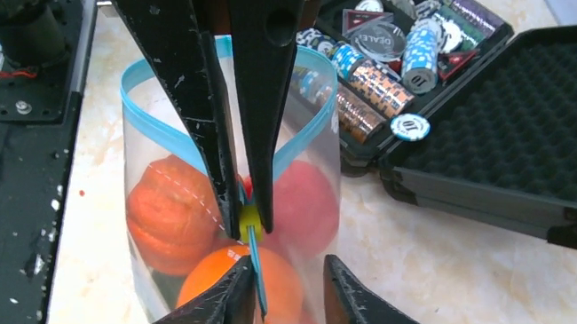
- Seen from the camera, would moving leftward make the gripper's sideways miss of the orange fruit seen at 173,209 worse?
= no
- From the camera's view, is it false that the orange fruit seen at 173,209 is to the left of the gripper?
= no
